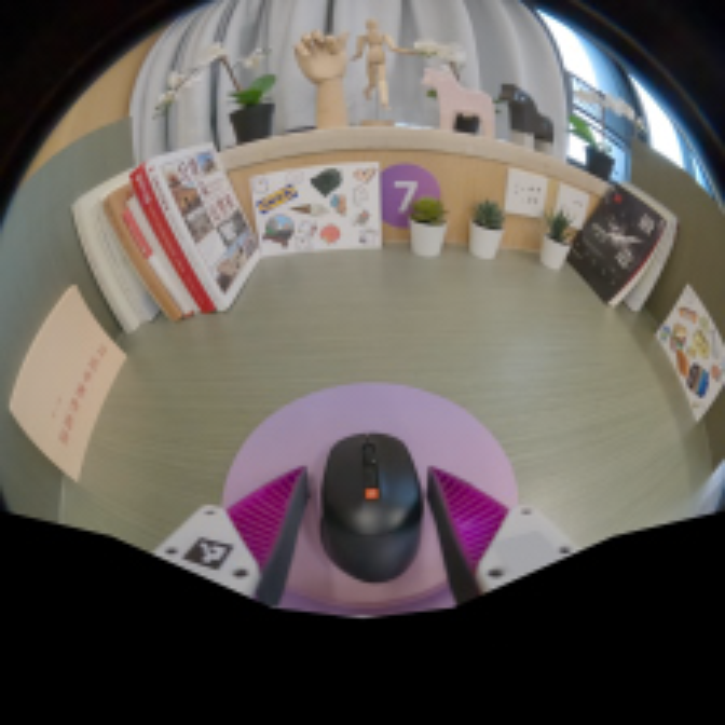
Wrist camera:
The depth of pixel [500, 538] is 3.1 inches.
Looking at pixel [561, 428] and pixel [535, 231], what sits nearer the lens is pixel [561, 428].
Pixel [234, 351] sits 12.0 inches from the camera.
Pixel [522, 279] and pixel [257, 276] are 16.7 inches apart.
